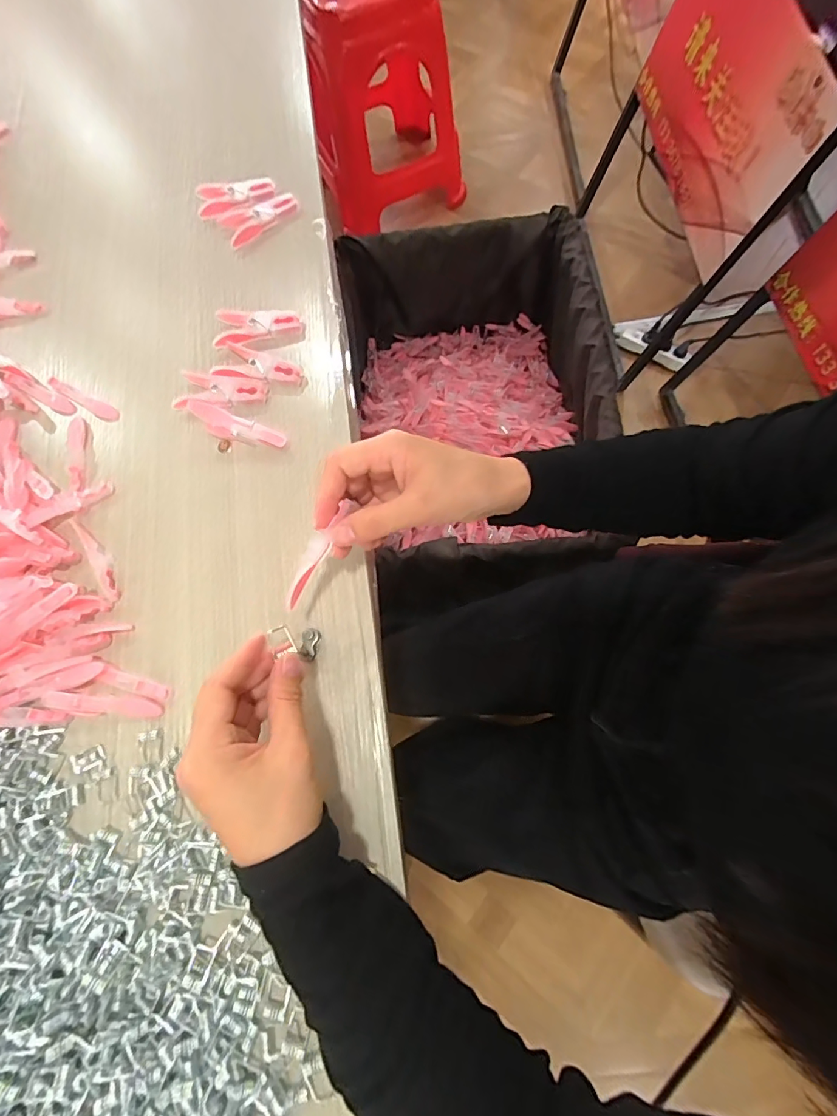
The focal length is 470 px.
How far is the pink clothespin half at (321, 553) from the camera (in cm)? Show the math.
Endpoints: (350, 500), (287, 606)
Real size ≈ 7.8 cm
Size in the image = sqrt((350 - 287)^2 + (606 - 500)^2) = 123 px
Distance from the camera = focal length * real size / size in the image = 470 * 7.8 / 123 = 29.8 cm
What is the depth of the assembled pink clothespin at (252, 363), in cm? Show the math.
Endpoints: (213, 367), (306, 383)
Real size ≈ 8.2 cm
Size in the image = sqrt((306 - 213)^2 + (383 - 367)^2) = 94 px
Distance from the camera = focal length * real size / size in the image = 470 * 8.2 / 94 = 41.0 cm
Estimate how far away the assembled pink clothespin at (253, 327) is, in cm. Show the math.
Endpoints: (214, 338), (304, 329)
Real size ≈ 8.1 cm
Size in the image = sqrt((304 - 214)^2 + (338 - 329)^2) = 90 px
Distance from the camera = focal length * real size / size in the image = 470 * 8.1 / 90 = 42.3 cm
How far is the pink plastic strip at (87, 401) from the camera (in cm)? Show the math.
Endpoints: (47, 382), (119, 418)
Real size ≈ 7.2 cm
Size in the image = sqrt((119 - 47)^2 + (418 - 382)^2) = 80 px
Distance from the camera = focal length * real size / size in the image = 470 * 7.2 / 80 = 42.3 cm
